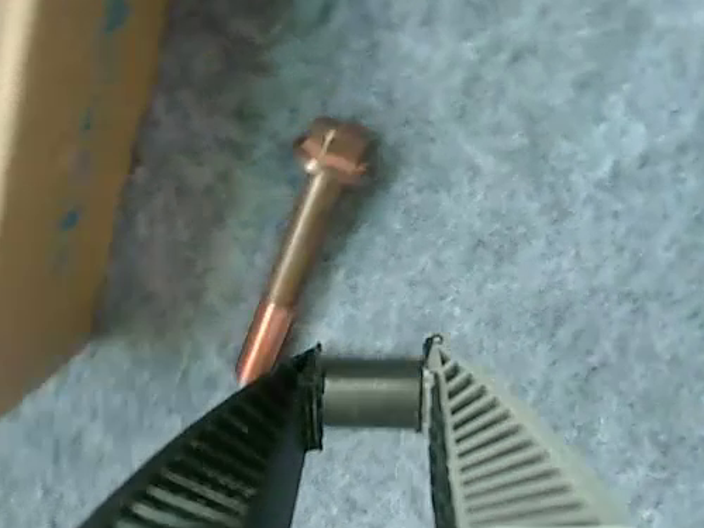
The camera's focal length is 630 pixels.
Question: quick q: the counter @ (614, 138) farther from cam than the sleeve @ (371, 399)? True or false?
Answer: True

